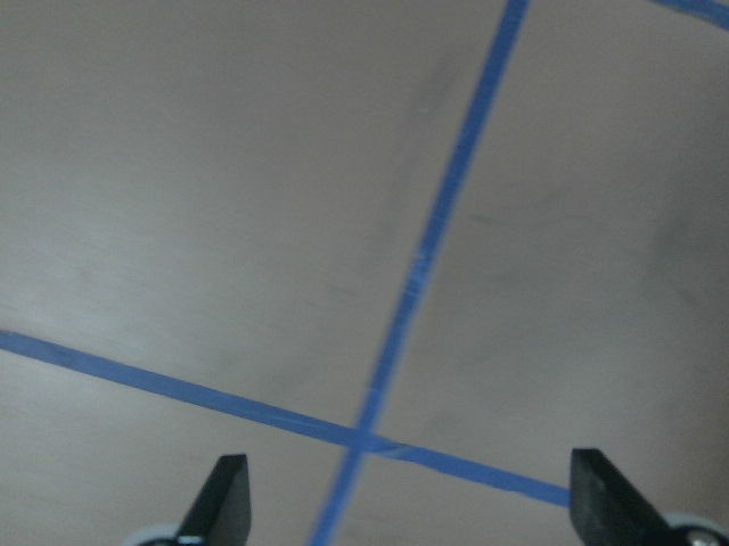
Input: From the camera, how far is point column 521, row 396?
A) 42.0 centimeters
B) 26.2 centimeters
Output: B
Input: What's the depth to point column 271, row 520?
A) 12.2 centimeters
B) 5.6 centimeters
C) 26.6 centimeters
D) 2.6 centimeters
Output: C
Input: Is it more than 46 centimeters from the camera to point column 393, row 35?
A) Yes
B) No
Output: B
Input: Is point column 381, row 337 in excess of 20 centimeters from the lens?
A) Yes
B) No
Output: A
Input: Report the depth value at point column 456, row 71.
A) 23.7 centimeters
B) 8.3 centimeters
C) 14.1 centimeters
Output: A
Input: How far does the camera sit from point column 388, row 60?
A) 74.5 centimeters
B) 23.5 centimeters
C) 41.9 centimeters
D) 13.2 centimeters
Output: B
Input: Where along the depth axis is point column 253, row 479, counting from the camera?
A) 83.1 centimeters
B) 56.6 centimeters
C) 38.5 centimeters
D) 26.2 centimeters
Output: D
